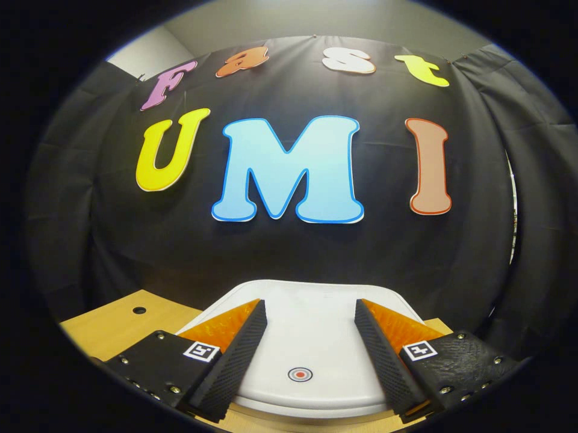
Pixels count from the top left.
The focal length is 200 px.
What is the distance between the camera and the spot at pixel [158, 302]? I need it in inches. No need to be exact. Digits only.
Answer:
21
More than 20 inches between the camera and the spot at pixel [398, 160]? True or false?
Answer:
False.
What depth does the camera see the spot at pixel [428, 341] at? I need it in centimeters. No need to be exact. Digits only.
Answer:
5
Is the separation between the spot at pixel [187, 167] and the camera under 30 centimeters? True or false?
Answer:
False.
